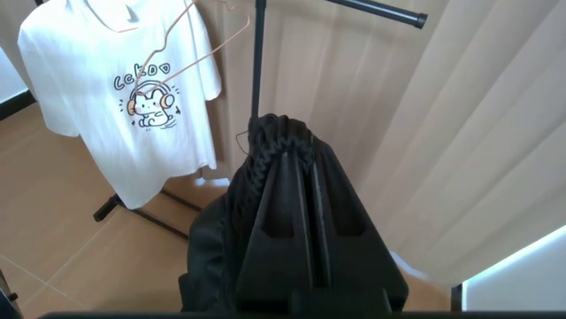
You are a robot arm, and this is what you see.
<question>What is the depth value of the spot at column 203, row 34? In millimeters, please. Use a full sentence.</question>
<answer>In this image, the depth of the spot at column 203, row 34 is roughly 916 mm.</answer>
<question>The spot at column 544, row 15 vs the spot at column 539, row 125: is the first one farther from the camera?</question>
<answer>No.</answer>
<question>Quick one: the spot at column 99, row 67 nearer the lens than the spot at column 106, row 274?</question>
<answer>Yes.</answer>
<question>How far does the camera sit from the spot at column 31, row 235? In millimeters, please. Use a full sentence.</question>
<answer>Along the camera's viewing axis, the spot at column 31, row 235 is 1365 mm out.</answer>
